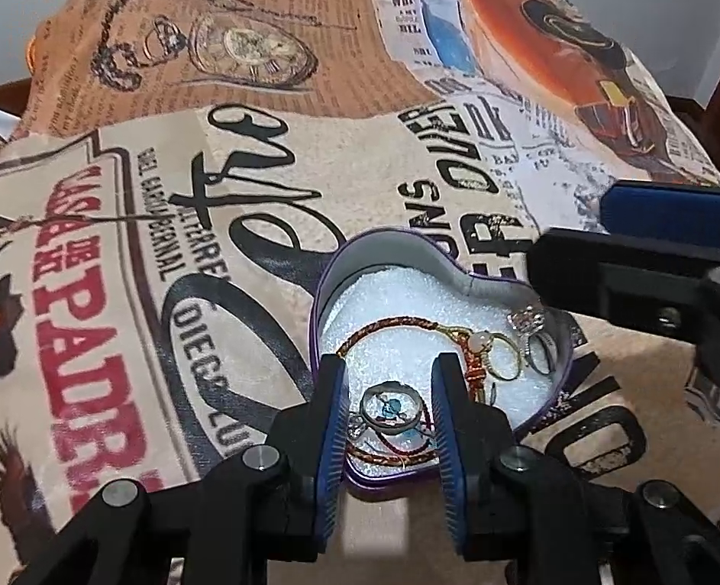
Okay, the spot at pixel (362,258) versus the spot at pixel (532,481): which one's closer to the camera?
The spot at pixel (532,481).
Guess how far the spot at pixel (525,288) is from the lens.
18.0 cm.
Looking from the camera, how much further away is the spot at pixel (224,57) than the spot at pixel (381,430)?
22.6 cm.
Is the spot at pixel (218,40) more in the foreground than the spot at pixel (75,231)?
Nope.
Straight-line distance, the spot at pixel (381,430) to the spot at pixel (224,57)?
37.3 cm.
